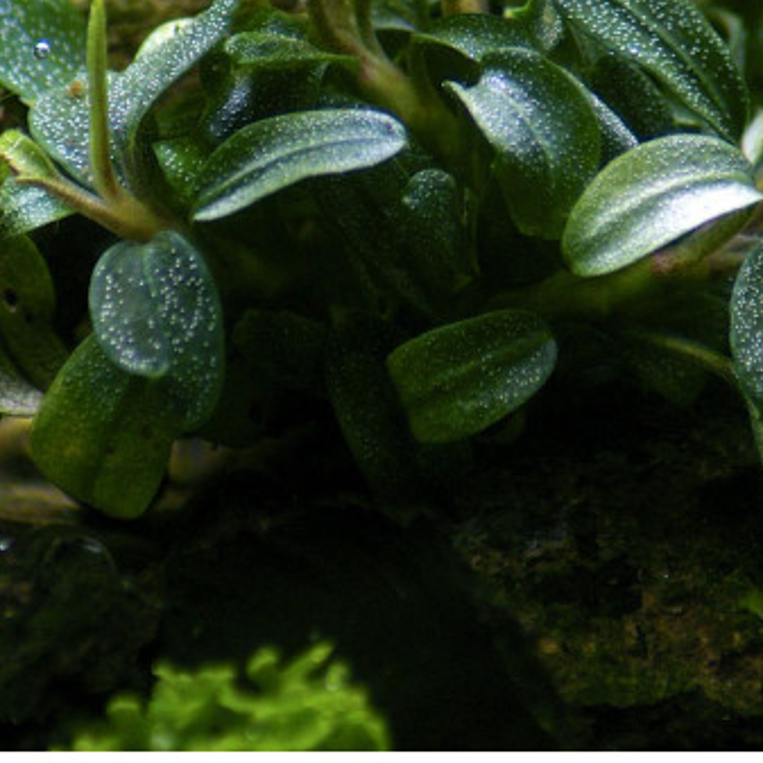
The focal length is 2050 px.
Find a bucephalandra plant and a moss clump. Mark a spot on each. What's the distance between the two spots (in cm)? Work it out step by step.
Bucephalandra plant: pixel (440, 155), depth ≈ 12.8 cm
Moss clump: pixel (245, 712), depth ≈ 10.7 cm
Difference across the image ≈ 3.1 cm
Depth difference = 12.8 - 10.7 = 2.1 cm
Total distance = √(difference across the image² + depth difference²) = √(3.1² + 2.1²) = 3.7 cm
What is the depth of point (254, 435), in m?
0.130
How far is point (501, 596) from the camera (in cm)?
11.5
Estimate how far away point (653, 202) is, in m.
0.116
